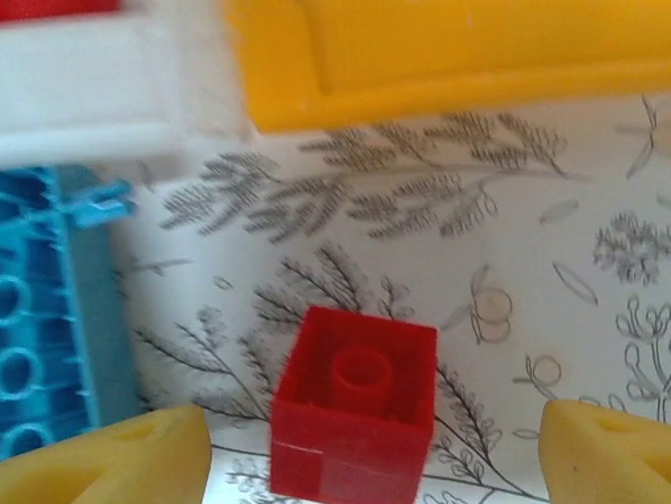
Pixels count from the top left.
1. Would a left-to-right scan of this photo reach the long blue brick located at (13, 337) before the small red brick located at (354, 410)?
yes
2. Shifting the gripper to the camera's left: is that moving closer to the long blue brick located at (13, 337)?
yes
